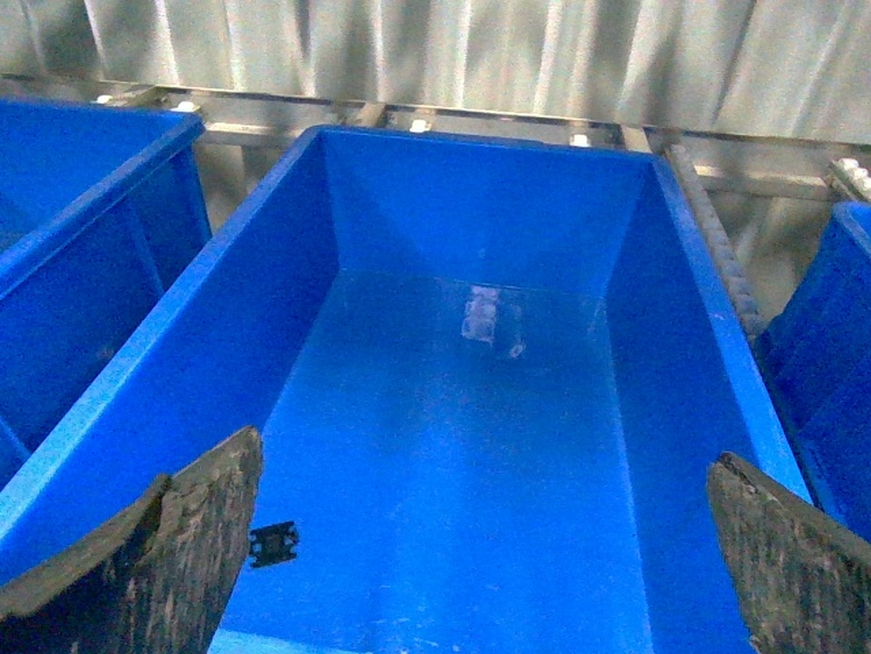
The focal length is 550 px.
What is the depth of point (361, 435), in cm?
47.5
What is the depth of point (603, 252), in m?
0.614
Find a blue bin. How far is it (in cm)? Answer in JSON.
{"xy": [479, 344], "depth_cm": 57.8}
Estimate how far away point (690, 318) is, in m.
0.385
